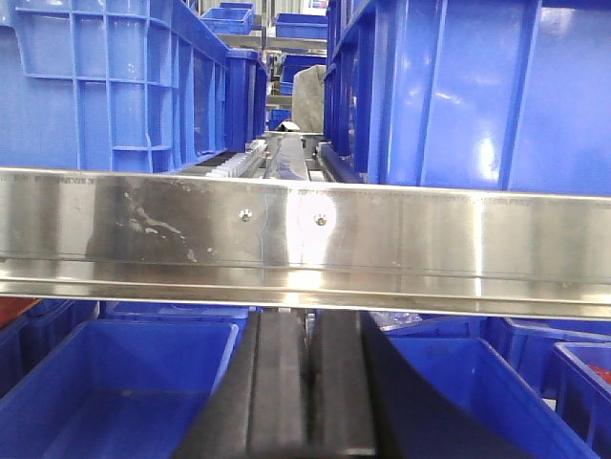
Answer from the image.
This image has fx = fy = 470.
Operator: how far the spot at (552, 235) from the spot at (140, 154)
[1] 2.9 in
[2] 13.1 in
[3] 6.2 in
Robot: 2
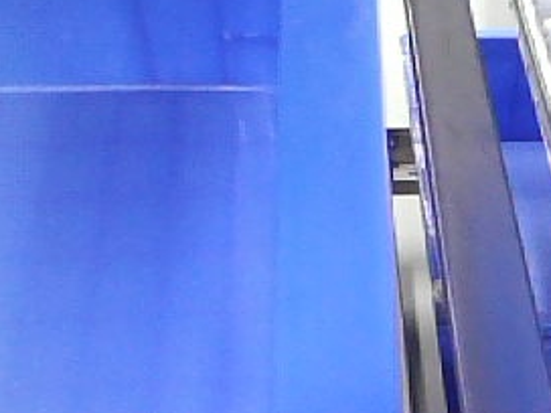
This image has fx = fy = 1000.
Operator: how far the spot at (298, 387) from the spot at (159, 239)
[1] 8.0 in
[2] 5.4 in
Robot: 1
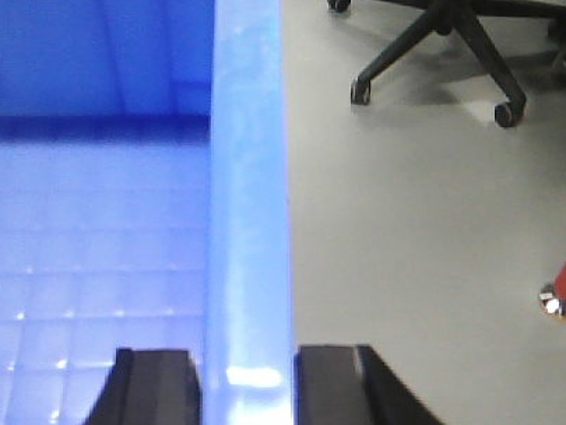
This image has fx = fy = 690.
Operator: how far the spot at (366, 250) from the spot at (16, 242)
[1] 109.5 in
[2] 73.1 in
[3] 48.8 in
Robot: 3
